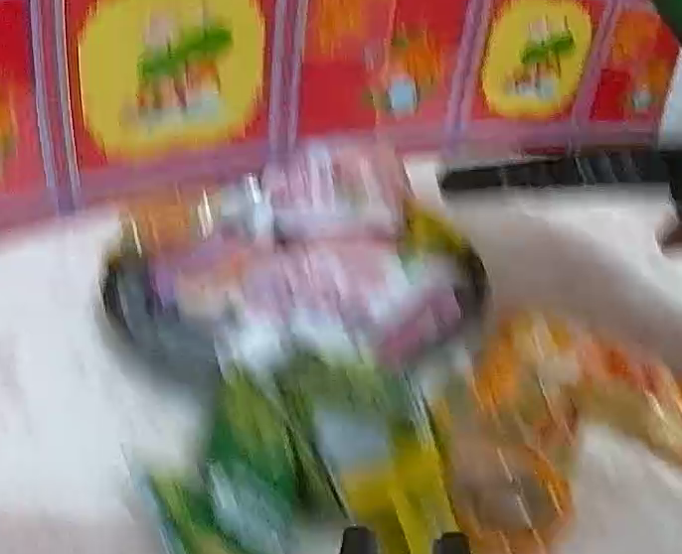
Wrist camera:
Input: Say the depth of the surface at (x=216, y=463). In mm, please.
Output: 166
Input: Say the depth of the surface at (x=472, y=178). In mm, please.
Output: 258
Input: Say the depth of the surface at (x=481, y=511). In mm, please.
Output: 174
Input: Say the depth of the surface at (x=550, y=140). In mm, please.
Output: 534
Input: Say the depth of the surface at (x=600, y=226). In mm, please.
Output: 379
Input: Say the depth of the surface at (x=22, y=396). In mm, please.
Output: 222
